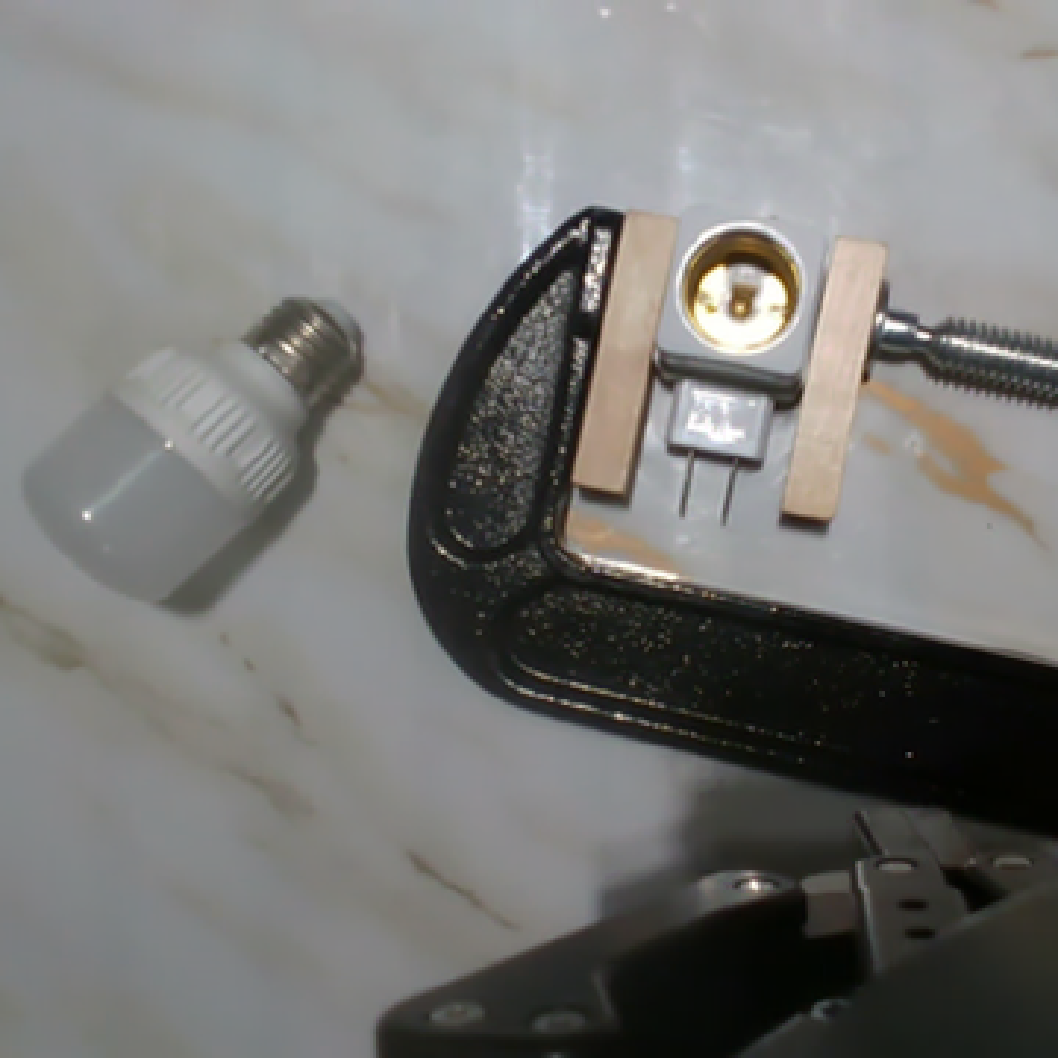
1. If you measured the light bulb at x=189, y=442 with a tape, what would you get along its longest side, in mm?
around 92 mm
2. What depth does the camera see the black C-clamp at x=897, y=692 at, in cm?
The depth is 36 cm.
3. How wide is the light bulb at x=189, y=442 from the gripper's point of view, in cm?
It's about 5 cm across.
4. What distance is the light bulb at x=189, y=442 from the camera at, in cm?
Maybe 33 cm.
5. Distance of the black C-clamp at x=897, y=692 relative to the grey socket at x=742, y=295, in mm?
Best guess: 116 mm.
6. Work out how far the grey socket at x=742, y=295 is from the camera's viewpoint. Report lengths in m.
About 0.35 m.
